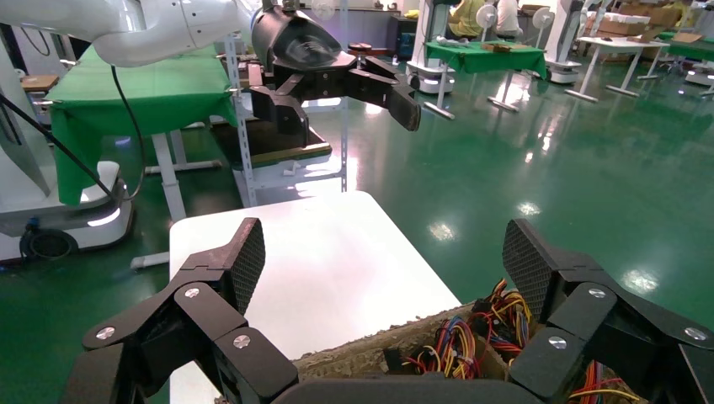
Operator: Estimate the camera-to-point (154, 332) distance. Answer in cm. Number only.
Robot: 9.2
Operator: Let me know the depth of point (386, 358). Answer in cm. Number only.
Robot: 36.4
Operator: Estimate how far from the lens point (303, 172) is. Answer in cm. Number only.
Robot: 193.0
